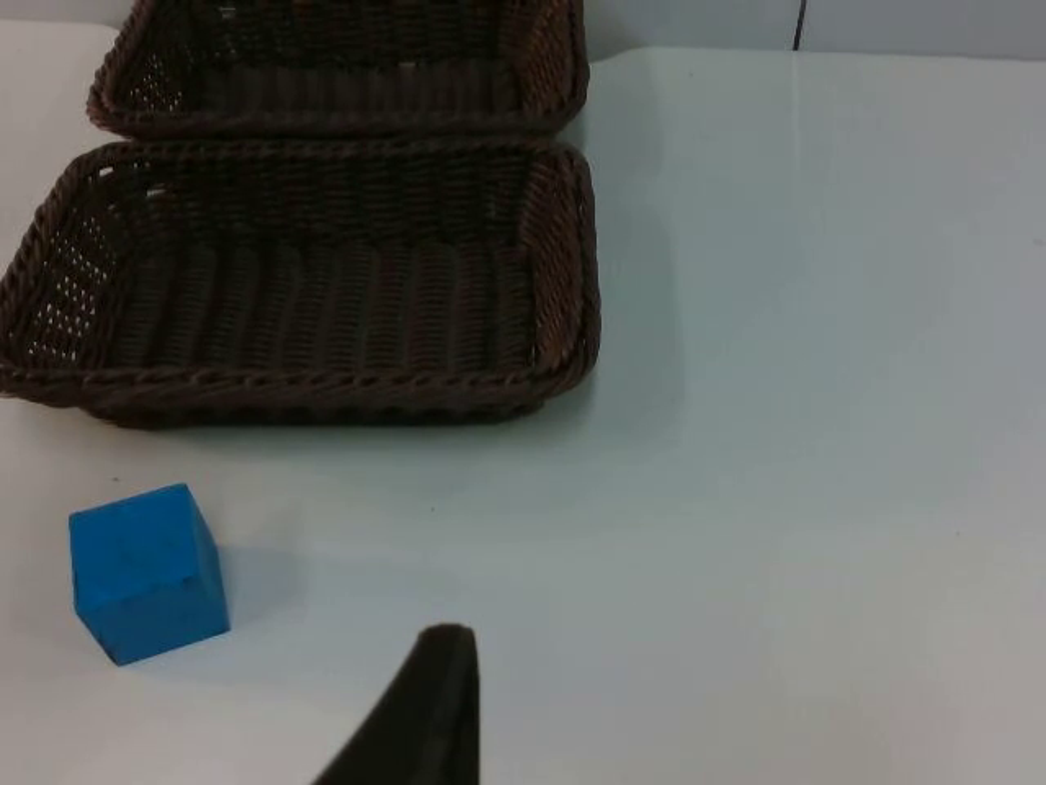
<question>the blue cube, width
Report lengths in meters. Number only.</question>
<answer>0.062</answer>
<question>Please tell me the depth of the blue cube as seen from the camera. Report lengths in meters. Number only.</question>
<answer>0.405</answer>
